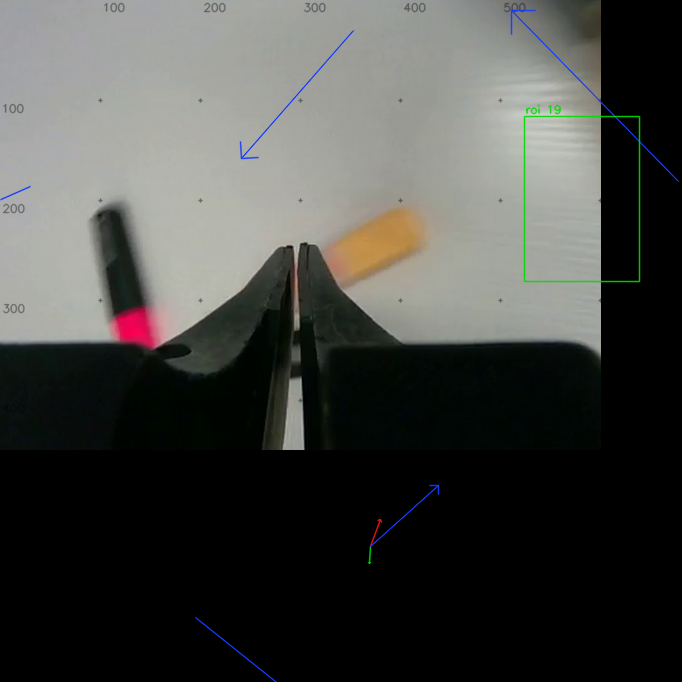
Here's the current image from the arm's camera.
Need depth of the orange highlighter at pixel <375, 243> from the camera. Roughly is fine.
25 centimetres
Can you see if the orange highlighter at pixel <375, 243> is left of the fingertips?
Nope
